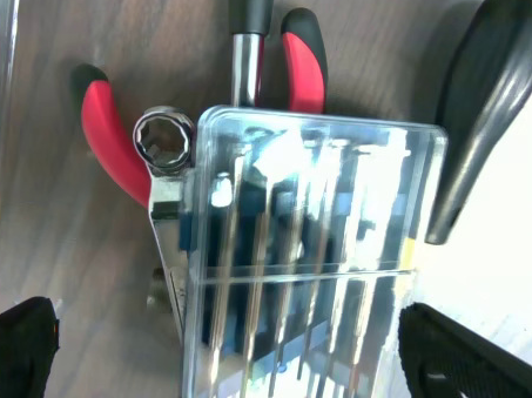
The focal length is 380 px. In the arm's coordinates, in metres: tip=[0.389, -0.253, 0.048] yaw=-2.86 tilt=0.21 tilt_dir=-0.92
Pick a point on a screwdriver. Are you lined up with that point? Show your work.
Screwdriver: pixel (504, 47)
Where the gripper would land: (229, 300)
Offset right in the picture ≈ 0.073 m
Offset up in the picture ≈ 0.069 m
Picture right, in the arm's axes = (cos(yaw), sin(yaw)) = (cos(-2.86), sin(-2.86)) = (-0.961, -0.278)
Picture up, in the arm's axes = (-sin(yaw), cos(yaw)) = (0.278, -0.961)
Move = offset right × picture right + offset up × picture up = 0.073 × (-0.961, -0.278) + 0.069 × (0.278, -0.961) = (-0.051, -0.087) m
New position = tip + move = (0.389, -0.253) + (-0.051, -0.087) = (0.338, -0.340) m
Length of the move = √((-0.051)² + (-0.087)²) = 0.101 m
Lined up (within 0.02 m)? 0.101 ≥ 0.02, so no
